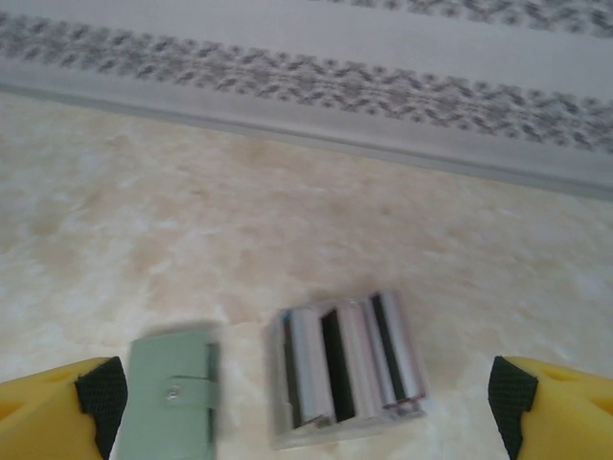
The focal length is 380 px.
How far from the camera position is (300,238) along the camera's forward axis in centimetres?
43.0

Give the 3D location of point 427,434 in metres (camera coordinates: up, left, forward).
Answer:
(-0.172, -0.104, 0.320)

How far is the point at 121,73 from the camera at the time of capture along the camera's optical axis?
0.531 metres

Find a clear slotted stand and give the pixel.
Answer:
(350, 369)

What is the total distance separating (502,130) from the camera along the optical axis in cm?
47.0

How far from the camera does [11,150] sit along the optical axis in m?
0.502

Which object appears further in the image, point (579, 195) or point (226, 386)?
point (579, 195)

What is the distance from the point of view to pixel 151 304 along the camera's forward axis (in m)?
0.383

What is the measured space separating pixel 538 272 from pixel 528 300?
0.130ft

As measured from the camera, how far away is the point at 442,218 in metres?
0.448

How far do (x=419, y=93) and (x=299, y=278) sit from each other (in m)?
0.267

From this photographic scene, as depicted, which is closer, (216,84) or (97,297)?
(97,297)

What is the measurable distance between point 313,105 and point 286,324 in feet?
1.019

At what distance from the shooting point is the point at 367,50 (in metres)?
0.426

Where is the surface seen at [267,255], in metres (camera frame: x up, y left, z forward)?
(-0.023, 0.043, 0.416)

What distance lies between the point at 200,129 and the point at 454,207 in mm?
356

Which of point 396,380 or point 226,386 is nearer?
point 396,380

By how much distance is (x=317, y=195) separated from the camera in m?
0.466
